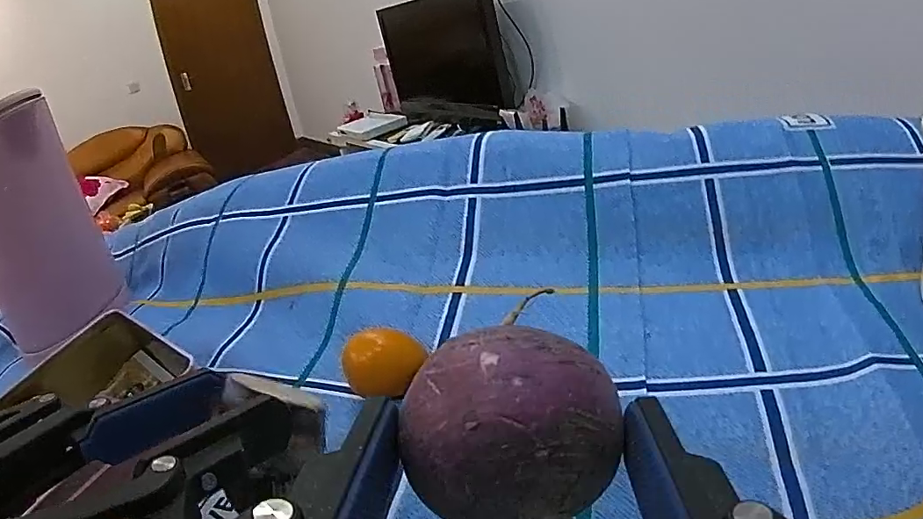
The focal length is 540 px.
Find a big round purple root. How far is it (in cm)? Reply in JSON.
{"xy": [509, 419], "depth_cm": 10.1}
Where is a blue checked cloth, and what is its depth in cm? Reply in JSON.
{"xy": [739, 269], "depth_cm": 28.8}
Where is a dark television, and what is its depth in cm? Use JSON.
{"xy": [446, 51], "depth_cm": 187.8}
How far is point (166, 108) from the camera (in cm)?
350.7
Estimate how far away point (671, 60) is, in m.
1.343
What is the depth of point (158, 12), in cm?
321.6
